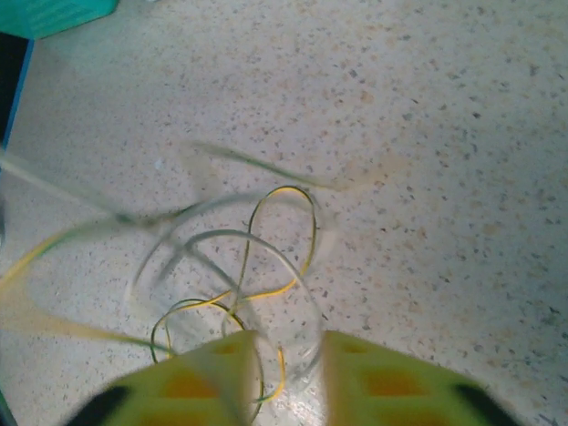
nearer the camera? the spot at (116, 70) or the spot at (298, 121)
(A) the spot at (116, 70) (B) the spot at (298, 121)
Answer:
B
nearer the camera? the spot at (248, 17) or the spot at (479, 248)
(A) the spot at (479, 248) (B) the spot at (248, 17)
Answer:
A
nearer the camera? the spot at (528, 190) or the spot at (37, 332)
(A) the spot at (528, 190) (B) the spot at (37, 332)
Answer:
A
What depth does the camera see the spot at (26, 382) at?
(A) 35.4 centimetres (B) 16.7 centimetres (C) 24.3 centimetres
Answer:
A
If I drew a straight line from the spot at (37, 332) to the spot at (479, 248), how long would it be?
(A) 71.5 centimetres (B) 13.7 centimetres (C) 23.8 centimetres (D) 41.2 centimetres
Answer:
D
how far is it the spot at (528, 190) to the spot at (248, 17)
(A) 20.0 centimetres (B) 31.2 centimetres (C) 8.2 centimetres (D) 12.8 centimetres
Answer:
A
